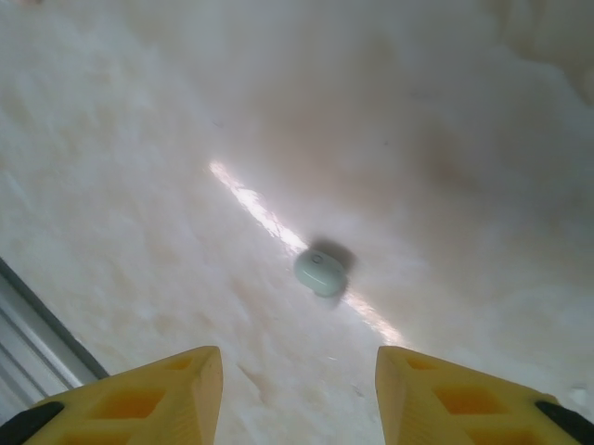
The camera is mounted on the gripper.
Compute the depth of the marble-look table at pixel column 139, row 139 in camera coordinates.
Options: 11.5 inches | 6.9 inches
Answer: 6.9 inches
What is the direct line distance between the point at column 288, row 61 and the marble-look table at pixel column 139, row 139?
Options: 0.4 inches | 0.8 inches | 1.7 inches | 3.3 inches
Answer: 3.3 inches
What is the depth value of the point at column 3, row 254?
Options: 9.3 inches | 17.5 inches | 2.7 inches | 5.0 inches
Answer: 9.3 inches
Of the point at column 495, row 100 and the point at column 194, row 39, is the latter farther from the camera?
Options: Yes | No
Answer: Yes
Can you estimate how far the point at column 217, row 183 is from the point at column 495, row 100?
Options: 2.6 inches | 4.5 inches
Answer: 4.5 inches
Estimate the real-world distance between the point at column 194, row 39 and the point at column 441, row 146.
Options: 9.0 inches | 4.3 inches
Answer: 4.3 inches
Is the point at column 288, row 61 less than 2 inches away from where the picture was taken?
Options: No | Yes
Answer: No
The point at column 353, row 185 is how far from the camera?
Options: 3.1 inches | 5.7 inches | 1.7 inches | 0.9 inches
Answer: 5.7 inches
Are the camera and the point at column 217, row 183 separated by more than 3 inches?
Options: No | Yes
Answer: Yes
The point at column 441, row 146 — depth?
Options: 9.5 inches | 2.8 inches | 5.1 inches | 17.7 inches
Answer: 5.1 inches
